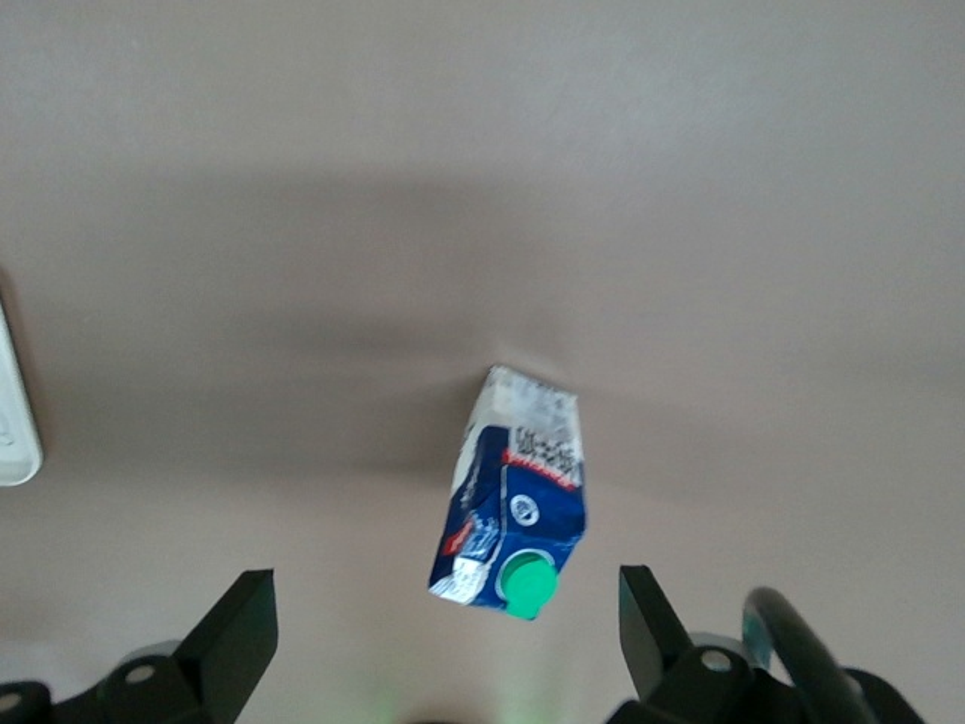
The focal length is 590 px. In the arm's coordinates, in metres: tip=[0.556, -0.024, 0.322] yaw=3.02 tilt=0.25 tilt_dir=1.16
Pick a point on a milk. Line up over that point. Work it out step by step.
Milk: at (513, 498)
Spot straight below the gripper: (496, 297)
Error right in the picture ≈ 0.017 m
Error up in the picture ≈ -0.071 m
Picture right, in the arm's axes = (cos(yaw), sin(yaw)) = (cos(3.02), sin(3.02)) = (-0.993, 0.121)
Picture up, in the arm's axes = (-sin(yaw), cos(yaw)) = (-0.121, -0.993)
Move = error right * picture right + error up * picture up = 0.017 * (-0.993, 0.121) + (-0.071) * (-0.121, -0.993) = (-0.008, 0.073) m
Goal = tip + move = (0.556, -0.024) + (-0.008, 0.073) = (0.548, 0.049) m
Length of the move = sqrt((-0.008)^2 + 0.073^2) = 0.073 m
Lined up before moving (within 0.02 m)? 0.073 >= 0.02, so no
